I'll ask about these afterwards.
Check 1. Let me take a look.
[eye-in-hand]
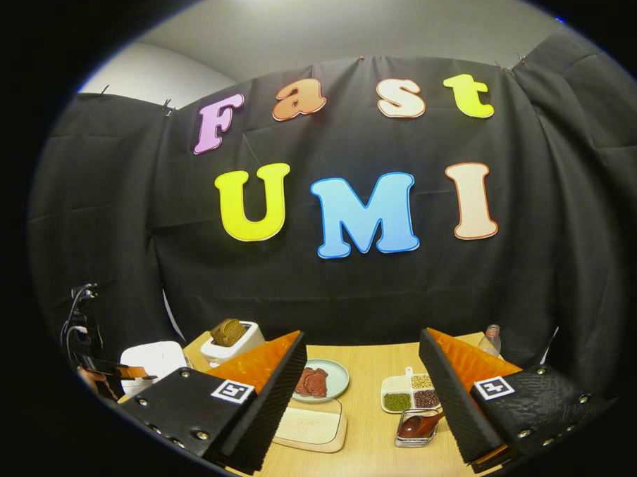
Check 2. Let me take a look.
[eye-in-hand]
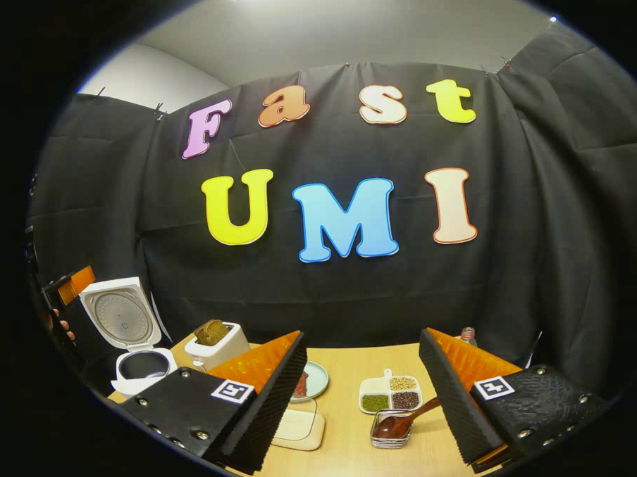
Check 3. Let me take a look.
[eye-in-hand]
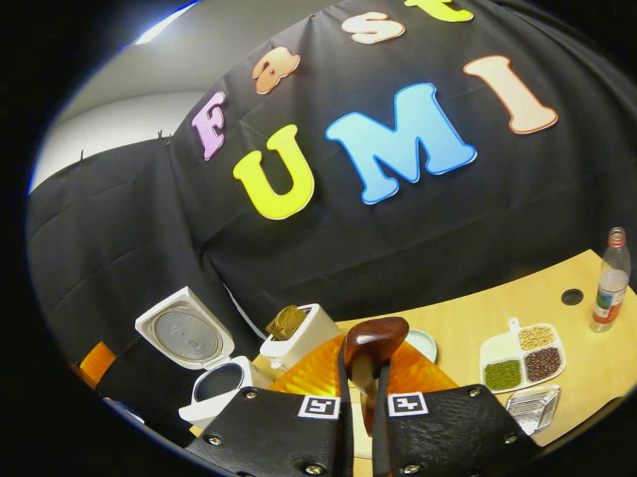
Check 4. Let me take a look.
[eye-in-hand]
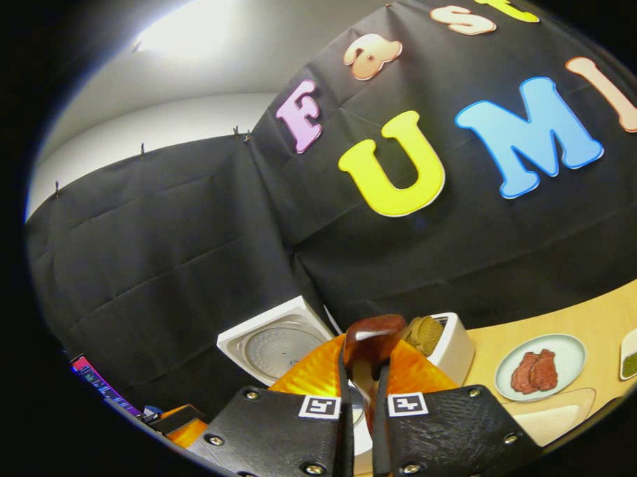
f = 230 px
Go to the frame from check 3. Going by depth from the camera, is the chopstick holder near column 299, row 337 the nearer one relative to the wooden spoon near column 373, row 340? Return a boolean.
False
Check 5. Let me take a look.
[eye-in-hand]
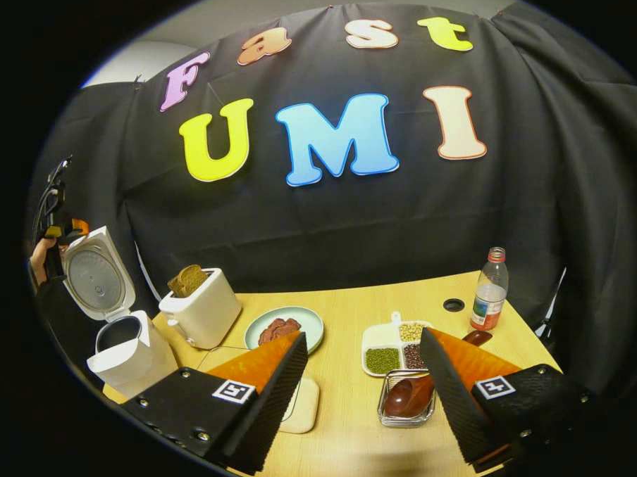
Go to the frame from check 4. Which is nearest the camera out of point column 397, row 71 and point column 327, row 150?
Point column 397, row 71.
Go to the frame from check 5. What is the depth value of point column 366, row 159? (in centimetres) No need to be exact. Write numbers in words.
Sixty-one centimetres.
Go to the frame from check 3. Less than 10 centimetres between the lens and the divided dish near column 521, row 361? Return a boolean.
False
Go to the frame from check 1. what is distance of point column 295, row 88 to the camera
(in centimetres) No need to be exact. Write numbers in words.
Seventy-six centimetres.
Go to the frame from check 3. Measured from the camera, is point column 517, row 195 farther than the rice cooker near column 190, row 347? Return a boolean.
False
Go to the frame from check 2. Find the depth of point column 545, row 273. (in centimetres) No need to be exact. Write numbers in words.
Forty-seven centimetres.
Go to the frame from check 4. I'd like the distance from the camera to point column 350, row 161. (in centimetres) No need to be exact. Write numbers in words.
Sixty-seven centimetres.
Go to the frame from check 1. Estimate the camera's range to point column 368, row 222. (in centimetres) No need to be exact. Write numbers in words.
Seventy-three centimetres.
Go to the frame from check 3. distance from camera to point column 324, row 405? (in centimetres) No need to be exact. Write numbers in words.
Six centimetres.
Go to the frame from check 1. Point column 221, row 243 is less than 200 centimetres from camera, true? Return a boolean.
True
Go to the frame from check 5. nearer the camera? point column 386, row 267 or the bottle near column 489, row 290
The bottle near column 489, row 290.
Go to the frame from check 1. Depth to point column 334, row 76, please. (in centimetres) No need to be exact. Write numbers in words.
Seventy-three centimetres.
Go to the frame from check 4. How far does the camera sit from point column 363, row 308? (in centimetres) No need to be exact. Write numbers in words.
Eighty-four centimetres.
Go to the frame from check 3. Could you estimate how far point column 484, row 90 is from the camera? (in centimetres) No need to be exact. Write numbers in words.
Thirty-five centimetres.
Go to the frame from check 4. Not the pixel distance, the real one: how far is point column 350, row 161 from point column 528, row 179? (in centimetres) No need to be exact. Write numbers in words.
Fifty-two centimetres.
